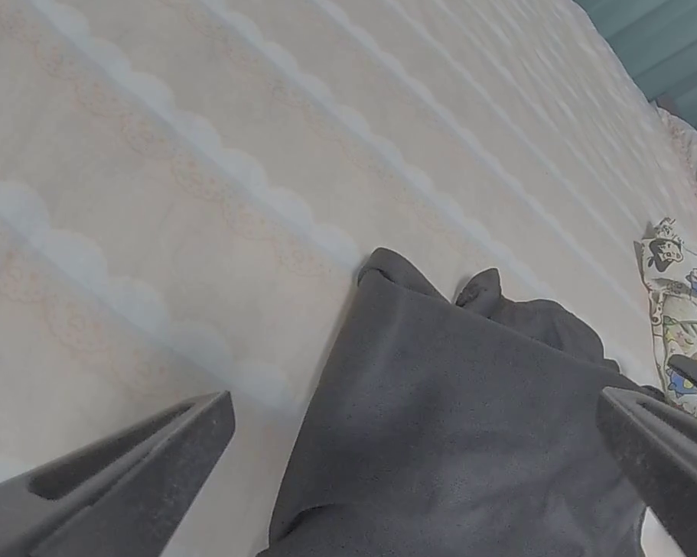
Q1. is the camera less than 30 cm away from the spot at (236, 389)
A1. Yes.

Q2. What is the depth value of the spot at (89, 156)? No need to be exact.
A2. 14 cm.

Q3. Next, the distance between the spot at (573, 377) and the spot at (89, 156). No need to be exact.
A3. 27 cm.

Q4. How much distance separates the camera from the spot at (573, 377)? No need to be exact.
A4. 21 cm.

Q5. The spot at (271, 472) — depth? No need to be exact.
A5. 15 cm.

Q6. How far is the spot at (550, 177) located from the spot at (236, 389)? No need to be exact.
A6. 34 cm.

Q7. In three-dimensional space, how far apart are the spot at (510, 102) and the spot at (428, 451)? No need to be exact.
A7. 34 cm.

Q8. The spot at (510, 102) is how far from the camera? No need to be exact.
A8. 35 cm.

